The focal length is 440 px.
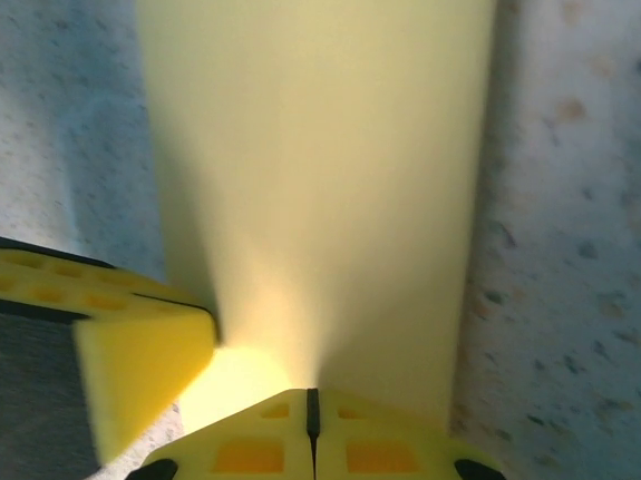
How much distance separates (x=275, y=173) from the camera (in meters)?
0.094

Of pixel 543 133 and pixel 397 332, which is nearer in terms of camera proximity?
pixel 543 133

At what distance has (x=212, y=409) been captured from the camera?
133 millimetres

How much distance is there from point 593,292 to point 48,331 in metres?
0.096

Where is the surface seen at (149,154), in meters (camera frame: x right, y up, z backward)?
(-0.049, 0.025, -0.124)

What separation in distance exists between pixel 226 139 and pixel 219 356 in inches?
2.42

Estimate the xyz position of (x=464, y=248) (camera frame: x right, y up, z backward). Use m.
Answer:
(0.024, -0.001, -0.073)

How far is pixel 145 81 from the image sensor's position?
117 mm

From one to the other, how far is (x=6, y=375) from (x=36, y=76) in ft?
0.404

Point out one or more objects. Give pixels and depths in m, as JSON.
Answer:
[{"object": "paper", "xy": [318, 147], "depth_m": 0.086}]

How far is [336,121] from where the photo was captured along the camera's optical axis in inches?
3.21

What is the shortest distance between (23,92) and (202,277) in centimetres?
11.9

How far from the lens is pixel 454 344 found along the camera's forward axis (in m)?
0.078

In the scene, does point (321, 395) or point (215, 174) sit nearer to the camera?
point (321, 395)

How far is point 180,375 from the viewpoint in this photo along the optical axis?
10.8cm

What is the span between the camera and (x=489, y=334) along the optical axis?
0.242ft

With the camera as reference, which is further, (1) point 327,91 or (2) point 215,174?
(2) point 215,174

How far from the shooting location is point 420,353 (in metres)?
0.082
